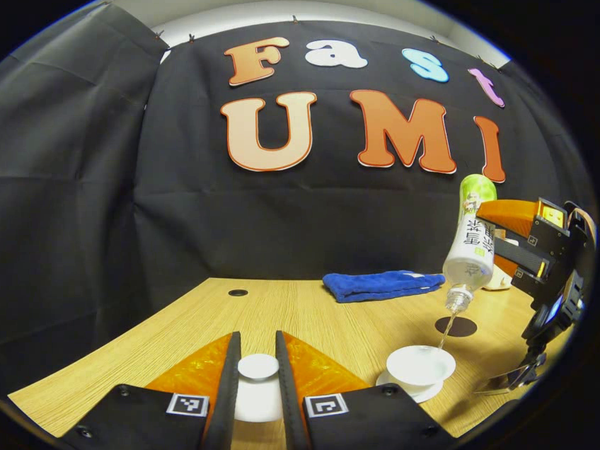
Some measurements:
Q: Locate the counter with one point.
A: [298, 313]
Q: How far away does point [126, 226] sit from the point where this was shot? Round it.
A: 53 centimeters
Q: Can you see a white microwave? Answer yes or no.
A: no
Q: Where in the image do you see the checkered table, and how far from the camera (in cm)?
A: can't see any checkered table
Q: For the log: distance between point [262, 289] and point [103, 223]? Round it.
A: 51 centimeters
